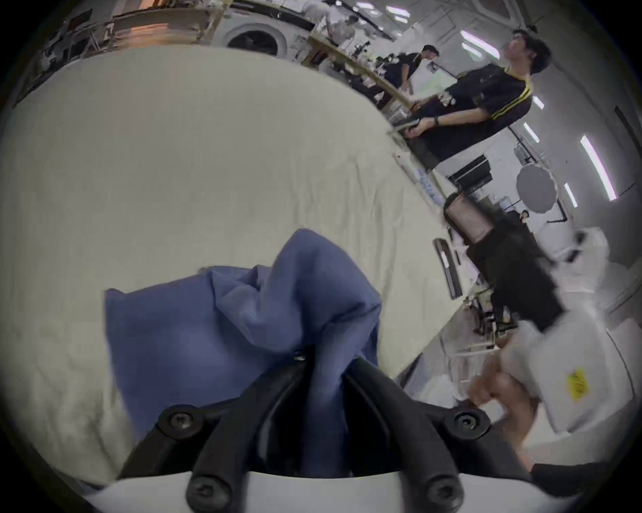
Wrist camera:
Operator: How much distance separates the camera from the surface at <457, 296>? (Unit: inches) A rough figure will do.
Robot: Approx. 16 in
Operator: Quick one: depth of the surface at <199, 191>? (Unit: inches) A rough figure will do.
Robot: Approx. 7 in
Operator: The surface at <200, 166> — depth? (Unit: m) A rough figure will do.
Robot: Approx. 0.19 m
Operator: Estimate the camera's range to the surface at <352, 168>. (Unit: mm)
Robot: Approx. 366 mm
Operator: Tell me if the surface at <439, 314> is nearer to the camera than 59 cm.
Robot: Yep
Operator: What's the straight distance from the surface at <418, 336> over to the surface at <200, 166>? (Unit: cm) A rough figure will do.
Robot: Approx. 41 cm
